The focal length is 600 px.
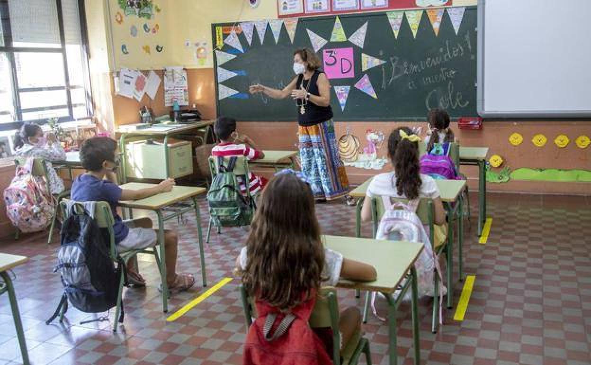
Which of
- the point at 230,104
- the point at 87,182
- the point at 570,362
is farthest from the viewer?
the point at 230,104

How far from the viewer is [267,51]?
7.03 metres

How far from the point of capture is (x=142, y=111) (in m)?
6.96

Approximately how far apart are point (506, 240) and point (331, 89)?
113 inches

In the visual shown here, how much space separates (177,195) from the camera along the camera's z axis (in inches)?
146

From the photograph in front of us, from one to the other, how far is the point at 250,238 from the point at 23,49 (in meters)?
4.93

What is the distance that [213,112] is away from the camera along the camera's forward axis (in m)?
7.53

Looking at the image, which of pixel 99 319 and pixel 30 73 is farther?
pixel 30 73

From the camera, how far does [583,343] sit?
118 inches

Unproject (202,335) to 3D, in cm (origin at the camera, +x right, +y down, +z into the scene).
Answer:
(-51, 84, 329)

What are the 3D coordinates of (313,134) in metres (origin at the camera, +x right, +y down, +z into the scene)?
(0.17, -0.47, 5.88)

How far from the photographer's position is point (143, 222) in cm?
391

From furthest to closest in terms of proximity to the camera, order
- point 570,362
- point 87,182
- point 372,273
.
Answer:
point 87,182, point 570,362, point 372,273

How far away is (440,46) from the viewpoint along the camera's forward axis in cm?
624

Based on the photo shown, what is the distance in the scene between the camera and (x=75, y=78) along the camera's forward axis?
656 cm

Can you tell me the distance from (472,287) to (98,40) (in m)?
4.74

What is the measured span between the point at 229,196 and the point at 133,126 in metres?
2.34

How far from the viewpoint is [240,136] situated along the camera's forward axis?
16.5 ft

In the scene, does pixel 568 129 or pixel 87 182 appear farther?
pixel 568 129

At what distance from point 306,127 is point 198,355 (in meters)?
3.23

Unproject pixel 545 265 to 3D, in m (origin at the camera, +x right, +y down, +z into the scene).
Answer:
(1.72, 0.57, 4.12)

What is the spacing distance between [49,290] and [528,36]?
4.86m

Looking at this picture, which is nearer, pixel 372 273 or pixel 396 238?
pixel 372 273
